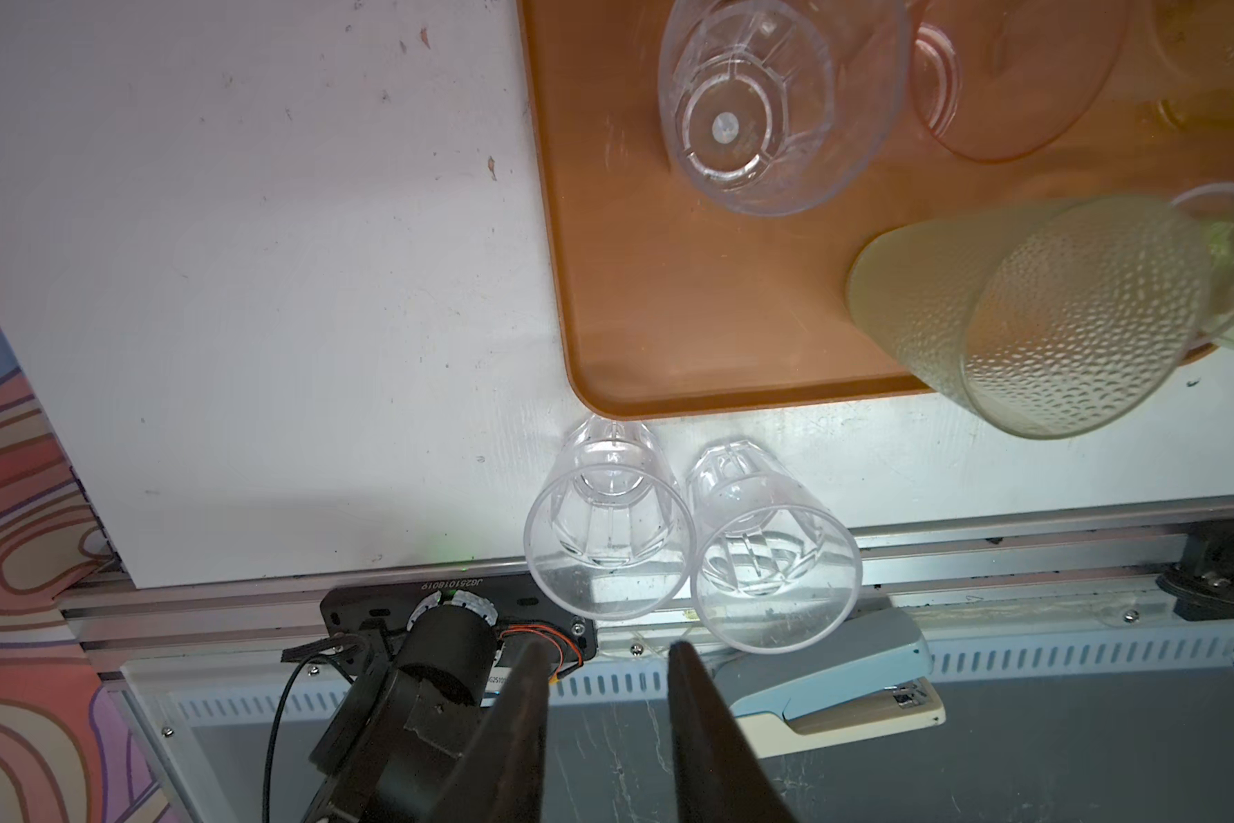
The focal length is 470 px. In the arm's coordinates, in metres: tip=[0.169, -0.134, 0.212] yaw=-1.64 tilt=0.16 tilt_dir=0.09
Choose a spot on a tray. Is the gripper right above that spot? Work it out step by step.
Tray: pixel (702, 309)
Where the gripper would land: (608, 392)
Gap right in the image ≈ 0.054 m
Gap up in the image ≈ 0.048 m
Image right, in the arm's axes = (cos(yaw), sin(yaw)) = (cos(-1.64), sin(-1.64)) = (-0.069, -0.998)
Image up, in the arm's axes = (-sin(yaw), cos(yaw)) = (0.998, -0.069)
Move = gap right × image right + gap up × image up = 0.054 × (-0.069, -0.998) + 0.048 × (0.998, -0.069) = (0.044, -0.057) m
Target = tip + move = (0.169, -0.134) + (0.044, -0.057) = (0.213, -0.191) m
Distance to move = √(0.044² + (-0.057)²) = 0.072 m
Lined up (within 0.02 m)? 0.072 ≥ 0.02, so no
